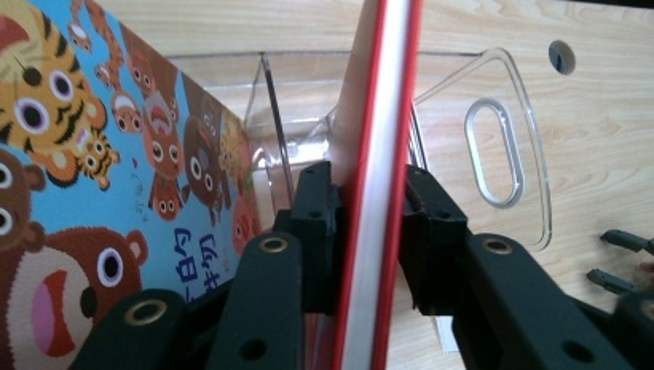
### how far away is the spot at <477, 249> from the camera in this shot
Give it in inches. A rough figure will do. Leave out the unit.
3

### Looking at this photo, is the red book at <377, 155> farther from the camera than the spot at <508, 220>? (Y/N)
N.

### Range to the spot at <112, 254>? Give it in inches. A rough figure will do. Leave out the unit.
4

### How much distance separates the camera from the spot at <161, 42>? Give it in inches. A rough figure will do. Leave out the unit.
12

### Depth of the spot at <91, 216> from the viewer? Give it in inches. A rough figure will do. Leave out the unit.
4

